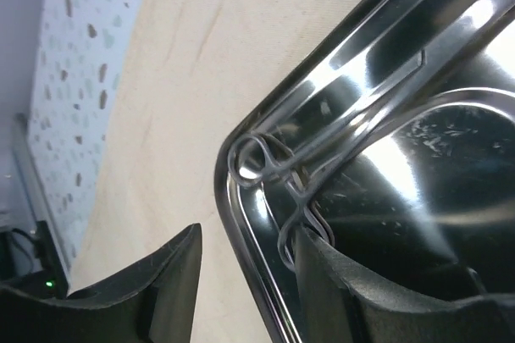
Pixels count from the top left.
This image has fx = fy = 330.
What left-right shift would put the TCP in line with the scissors located at column 373, row 109?
Maybe 1.8 inches to the right.
What advance is still needed to bring the fingertips level with the scissors located at column 373, row 109?
About 0.6 inches, forward only.
